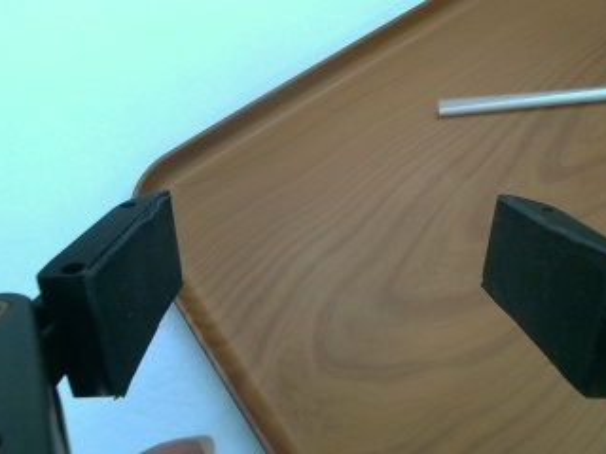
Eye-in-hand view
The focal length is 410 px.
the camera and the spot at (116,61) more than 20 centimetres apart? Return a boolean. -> True
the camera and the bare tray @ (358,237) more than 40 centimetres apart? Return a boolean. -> False
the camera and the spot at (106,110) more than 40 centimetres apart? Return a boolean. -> False
